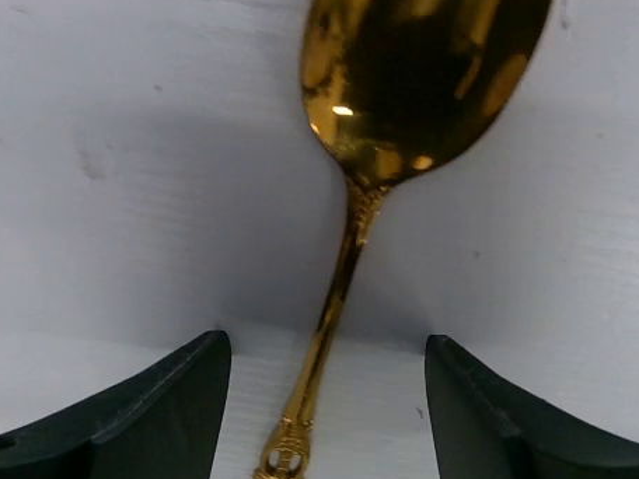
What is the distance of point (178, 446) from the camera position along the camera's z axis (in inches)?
4.10

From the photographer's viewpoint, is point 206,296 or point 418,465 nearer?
point 206,296

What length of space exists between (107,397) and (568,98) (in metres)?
0.11

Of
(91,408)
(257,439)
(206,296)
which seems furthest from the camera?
(257,439)

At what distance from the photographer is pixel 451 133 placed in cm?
11.3

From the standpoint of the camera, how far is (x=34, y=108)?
4.86 inches

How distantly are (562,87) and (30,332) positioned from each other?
0.15 m

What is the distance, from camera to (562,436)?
2.92 inches

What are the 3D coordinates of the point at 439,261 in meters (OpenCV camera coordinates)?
(0.030, 0.006, 0.136)

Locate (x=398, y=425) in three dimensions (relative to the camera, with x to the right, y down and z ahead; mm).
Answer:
(24, 56, 160)

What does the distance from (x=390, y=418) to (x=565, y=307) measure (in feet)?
0.20

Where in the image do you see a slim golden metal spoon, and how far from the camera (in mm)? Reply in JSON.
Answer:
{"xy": [423, 35], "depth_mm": 104}

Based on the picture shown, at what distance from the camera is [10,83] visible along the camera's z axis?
0.397ft

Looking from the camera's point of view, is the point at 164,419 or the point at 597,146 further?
the point at 597,146

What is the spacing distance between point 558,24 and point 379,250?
0.203 ft

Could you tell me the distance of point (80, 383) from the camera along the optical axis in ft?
0.52

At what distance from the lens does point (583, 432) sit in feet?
0.25

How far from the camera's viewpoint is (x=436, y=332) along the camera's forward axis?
0.476 feet
